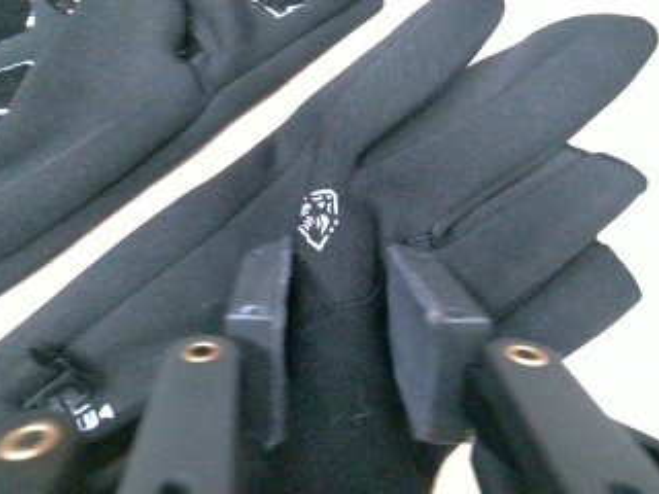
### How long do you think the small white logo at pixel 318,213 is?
around 1.3 cm

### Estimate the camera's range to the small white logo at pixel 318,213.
around 9.9 cm

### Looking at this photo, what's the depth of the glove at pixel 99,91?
around 10.5 cm

